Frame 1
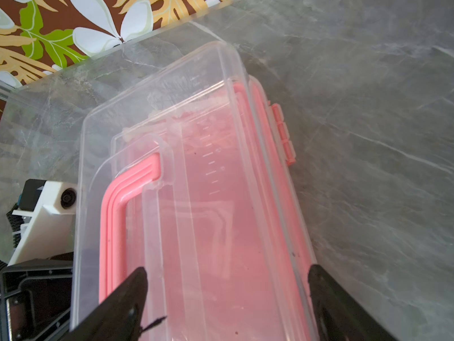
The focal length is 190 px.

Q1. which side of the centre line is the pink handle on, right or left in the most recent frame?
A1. left

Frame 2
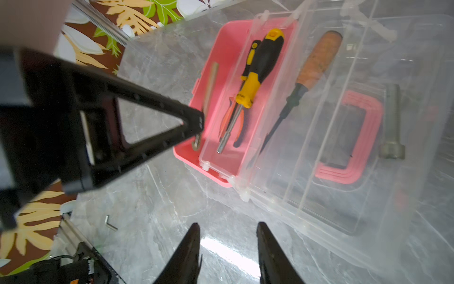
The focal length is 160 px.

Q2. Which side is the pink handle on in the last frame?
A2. right

